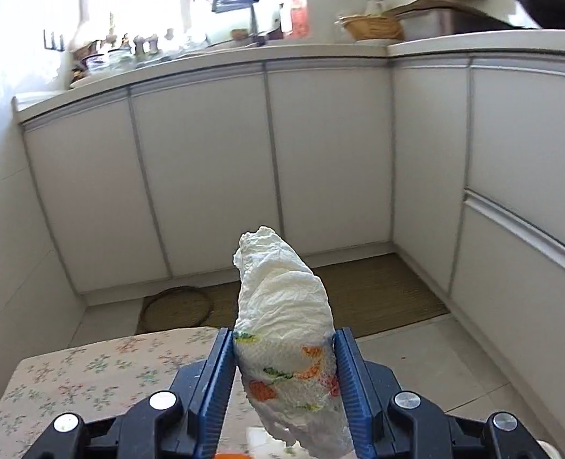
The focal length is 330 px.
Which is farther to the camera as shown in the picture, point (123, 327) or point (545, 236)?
point (123, 327)

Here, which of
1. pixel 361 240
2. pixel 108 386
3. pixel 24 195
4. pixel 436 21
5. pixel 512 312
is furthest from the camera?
pixel 361 240

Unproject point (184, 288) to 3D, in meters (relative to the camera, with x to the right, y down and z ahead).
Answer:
(-0.353, 0.206, 1.142)

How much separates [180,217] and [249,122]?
1.194 feet

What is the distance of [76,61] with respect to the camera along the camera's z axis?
3.794ft

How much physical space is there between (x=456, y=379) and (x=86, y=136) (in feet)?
4.040

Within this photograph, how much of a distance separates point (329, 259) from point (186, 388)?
1.131m

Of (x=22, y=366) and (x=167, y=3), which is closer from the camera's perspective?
(x=22, y=366)

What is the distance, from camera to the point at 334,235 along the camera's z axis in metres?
1.142

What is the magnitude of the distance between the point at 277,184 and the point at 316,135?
7.67 inches

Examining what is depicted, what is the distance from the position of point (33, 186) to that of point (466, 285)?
133.0 centimetres

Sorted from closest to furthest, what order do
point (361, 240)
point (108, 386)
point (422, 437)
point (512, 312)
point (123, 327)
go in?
point (422, 437)
point (108, 386)
point (512, 312)
point (123, 327)
point (361, 240)

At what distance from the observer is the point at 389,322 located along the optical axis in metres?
0.910

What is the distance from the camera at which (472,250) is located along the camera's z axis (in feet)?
2.350

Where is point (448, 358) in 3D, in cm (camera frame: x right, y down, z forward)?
(44.0, 33.2, 75.0)

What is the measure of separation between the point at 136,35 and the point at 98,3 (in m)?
0.332

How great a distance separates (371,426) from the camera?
0.065 metres

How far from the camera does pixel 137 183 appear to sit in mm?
946

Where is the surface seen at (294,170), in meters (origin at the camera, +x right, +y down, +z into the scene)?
(0.037, -0.183, 1.024)

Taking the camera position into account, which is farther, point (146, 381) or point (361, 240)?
point (361, 240)

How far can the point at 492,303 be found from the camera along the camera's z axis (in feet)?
2.139

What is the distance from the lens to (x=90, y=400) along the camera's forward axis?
1.358ft

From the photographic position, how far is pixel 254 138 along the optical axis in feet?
3.160
